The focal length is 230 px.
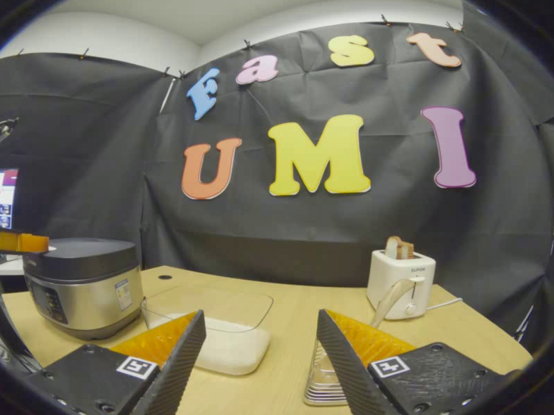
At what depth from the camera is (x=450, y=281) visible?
560mm

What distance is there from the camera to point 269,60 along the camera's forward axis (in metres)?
0.959

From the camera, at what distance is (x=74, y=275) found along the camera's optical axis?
24.0cm

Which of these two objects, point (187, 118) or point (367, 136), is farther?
point (187, 118)

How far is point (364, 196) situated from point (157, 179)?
1.046 metres

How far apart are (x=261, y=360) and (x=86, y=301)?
320mm

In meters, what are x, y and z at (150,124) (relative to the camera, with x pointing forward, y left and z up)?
(1.210, 0.781, 0.624)

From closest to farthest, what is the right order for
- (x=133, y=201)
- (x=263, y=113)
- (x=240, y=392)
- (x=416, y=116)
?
(x=240, y=392), (x=416, y=116), (x=263, y=113), (x=133, y=201)

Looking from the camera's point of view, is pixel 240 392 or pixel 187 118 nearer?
pixel 240 392

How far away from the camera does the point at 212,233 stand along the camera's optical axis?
0.939 metres

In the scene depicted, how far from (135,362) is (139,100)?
1575mm

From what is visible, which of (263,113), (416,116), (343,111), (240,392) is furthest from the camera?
(263,113)

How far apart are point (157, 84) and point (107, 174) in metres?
0.810

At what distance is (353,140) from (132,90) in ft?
4.358

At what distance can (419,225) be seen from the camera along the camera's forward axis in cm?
61.6

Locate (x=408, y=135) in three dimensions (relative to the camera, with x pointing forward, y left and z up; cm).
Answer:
(63.5, -43.3, 28.0)

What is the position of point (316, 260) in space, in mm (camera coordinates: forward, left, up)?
(745, -136, -196)

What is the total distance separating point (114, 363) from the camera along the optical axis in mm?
48

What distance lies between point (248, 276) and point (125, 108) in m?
1.278

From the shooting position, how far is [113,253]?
310 mm

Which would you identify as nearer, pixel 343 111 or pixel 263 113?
pixel 343 111

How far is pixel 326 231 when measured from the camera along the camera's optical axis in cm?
73.6

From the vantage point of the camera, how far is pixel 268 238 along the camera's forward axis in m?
0.823
